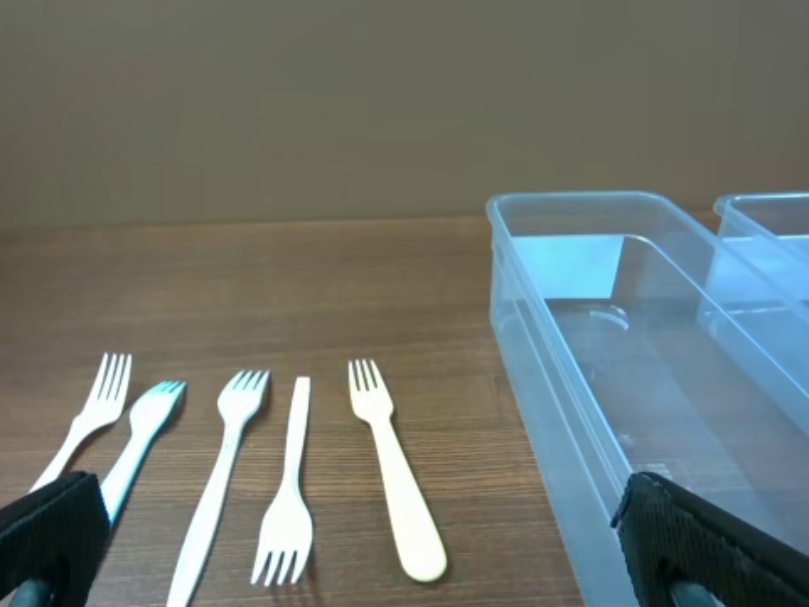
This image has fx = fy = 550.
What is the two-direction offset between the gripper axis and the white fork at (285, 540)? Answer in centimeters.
Left by 4.1 centimetres, down by 15.6 centimetres.
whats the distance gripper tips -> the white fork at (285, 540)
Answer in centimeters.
20.4 centimetres.
